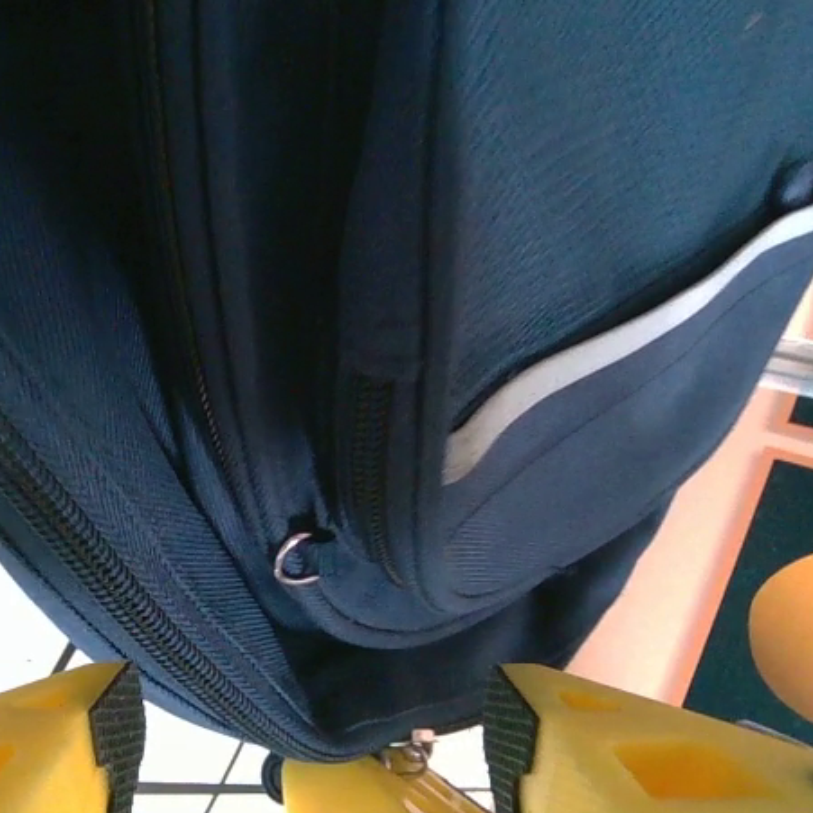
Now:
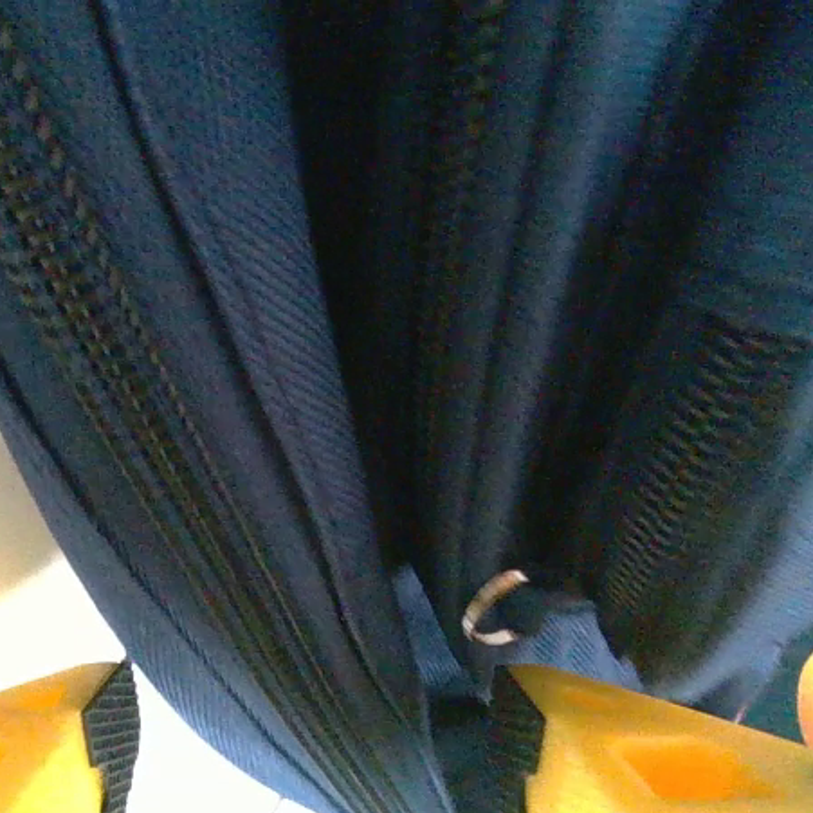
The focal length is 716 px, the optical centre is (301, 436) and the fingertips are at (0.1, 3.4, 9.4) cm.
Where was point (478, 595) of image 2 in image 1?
[280, 553]
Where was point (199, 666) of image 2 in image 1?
[94, 635]
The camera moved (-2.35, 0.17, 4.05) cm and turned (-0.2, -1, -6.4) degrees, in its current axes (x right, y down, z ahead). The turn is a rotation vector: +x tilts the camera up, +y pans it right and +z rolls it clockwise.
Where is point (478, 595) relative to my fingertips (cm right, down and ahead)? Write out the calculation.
In image 1: (280, 553)
Lens distortion: small
Corrected for the turn = (280, 553) rotated by (0.2, 1, 6.4) degrees = (280, 548)
Shift in x = 280 - 478 = -198 px
Pixels from centre = 280 - 301 = -21 px
Depth = (focal length * move right - pixels from centre * move ahead) / shift = (716 * (-2.35) - (-21) * 4.05) / (-198) = (-1682.6 - (-85.05)) / (-198) = -1597.55 / (-198) = 8.1 cm
Right of the camera = (x - centre x) * depth / focal length = (478 - 301) * 8.1 / 716 = 2.0 cm
Down from the camera = (y - centre y) * depth / focal length = (595 - 436) * 8.1 / 716 = 1.8 cm
Offset = (right, down, depth) - fingertips = (2.0, 1.8, 8.1) - (0.1, 3.4, 9.4) = (1.9, -1.6, -1.3) cm
Between the fingers? no
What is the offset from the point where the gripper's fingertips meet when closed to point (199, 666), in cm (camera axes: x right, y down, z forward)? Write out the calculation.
In image 1: (94, 635)
Lens distortion: small
Corrected for the turn = (94, 635) rotated by (0.2, 1, 6.4) degrees = (87, 608)
Shift in x = 87 - 199 = -112 px
Pixels from centre = 87 - 301 = -214 px
Depth = (focal length * move right - pixels from centre * move ahead) / shift = (716 * (-2.35) - (-214) * 4.05) / (-112) = (-1682.6 - (-866.7)) / (-112) = -815.9 / (-112) = 7.3 cm
Right of the camera = (x - centre x) * depth / focal length = (199 - 301) * 7.3 / 716 = -1.0 cm
Down from the camera = (y - centre y) * depth / focal length = (666 - 436) * 7.3 / 716 = 2.3 cm
Offset = (right, down, depth) - fingertips = (-1.0, 2.3, 7.3) - (0.1, 3.4, 9.4) = (-1.1, -1.1, -2.1) cm
Between the fingers? no
